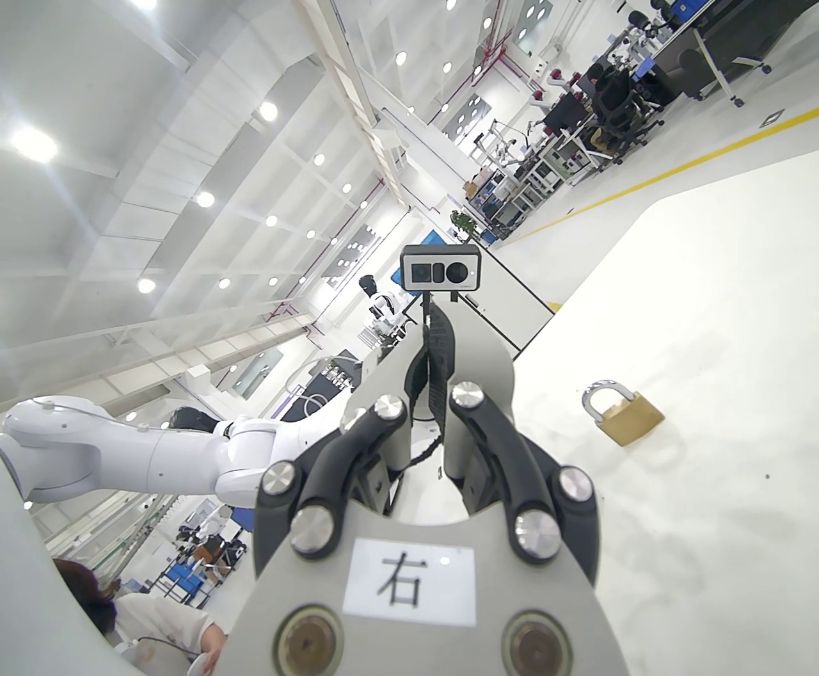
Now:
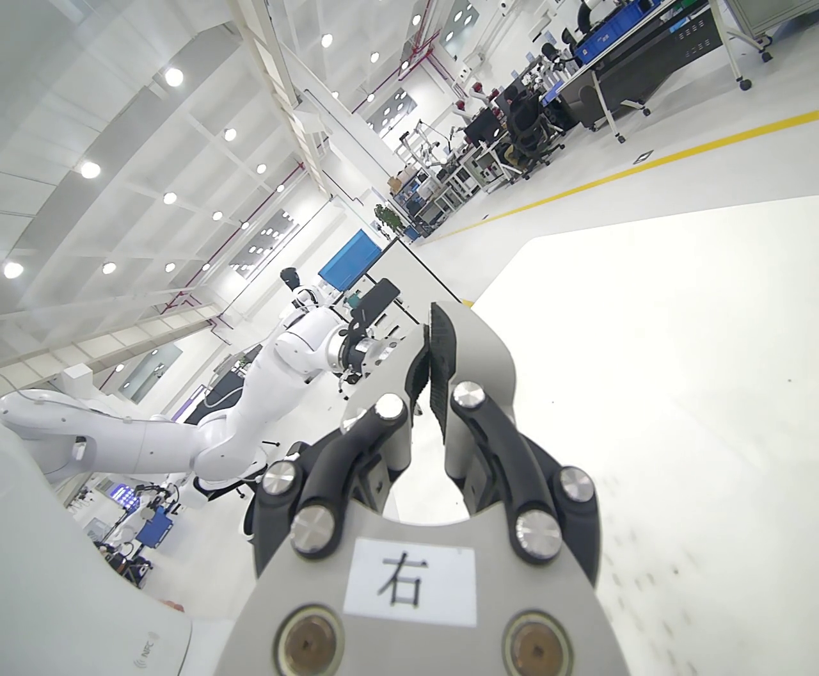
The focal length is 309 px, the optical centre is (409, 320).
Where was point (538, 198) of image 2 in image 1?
[634, 182]
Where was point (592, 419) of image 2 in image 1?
out of view
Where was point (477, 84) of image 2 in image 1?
[555, 71]
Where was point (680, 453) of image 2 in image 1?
out of view
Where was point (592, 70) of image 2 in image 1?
[693, 28]
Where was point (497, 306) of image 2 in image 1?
[616, 297]
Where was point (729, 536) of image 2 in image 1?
out of view
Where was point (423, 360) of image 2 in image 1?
on the gripper
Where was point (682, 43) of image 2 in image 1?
out of view
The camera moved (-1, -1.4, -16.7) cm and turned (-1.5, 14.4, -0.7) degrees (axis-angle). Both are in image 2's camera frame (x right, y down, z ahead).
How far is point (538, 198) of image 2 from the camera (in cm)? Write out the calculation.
Same point in image 1: (634, 182)
Lens distortion: small
Without the rotation = (634, 182) rotated by (1.5, -14.4, 0.7) degrees = (535, 193)
Shift in y = 193 - 198 = -5 px, too small to triangulate
Depth ~ 337.2 cm
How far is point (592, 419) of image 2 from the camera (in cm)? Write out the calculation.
Same point in image 1: out of view, so can't triangulate
Depth ~ 31.2 cm
